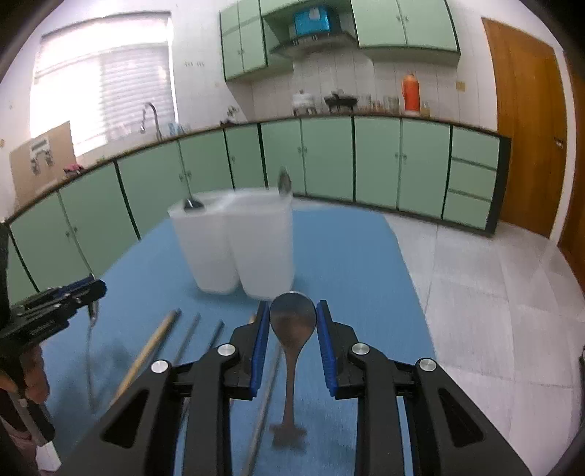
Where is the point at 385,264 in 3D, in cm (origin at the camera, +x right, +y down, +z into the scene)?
(14.0, 2.3, 31.9)

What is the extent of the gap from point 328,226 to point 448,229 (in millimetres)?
1425

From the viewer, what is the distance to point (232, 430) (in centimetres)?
14.2

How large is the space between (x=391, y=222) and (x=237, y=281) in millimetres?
1490

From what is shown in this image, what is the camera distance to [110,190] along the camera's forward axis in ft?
3.359

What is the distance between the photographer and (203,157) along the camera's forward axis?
5.029 ft

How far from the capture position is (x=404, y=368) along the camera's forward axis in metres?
0.069

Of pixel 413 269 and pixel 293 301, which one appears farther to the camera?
pixel 413 269

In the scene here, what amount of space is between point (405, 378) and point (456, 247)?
4.934 ft

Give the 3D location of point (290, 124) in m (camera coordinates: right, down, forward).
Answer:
(-0.018, -1.082, 1.737)

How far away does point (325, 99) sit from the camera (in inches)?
63.33

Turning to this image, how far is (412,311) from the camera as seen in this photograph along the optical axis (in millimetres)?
236

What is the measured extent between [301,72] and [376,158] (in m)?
1.395

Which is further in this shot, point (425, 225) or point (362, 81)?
point (362, 81)

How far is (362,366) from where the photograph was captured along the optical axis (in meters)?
0.071

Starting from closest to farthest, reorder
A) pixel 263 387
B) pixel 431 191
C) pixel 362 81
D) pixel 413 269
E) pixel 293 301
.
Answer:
1. pixel 293 301
2. pixel 263 387
3. pixel 413 269
4. pixel 431 191
5. pixel 362 81

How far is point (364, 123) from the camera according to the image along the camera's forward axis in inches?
54.75
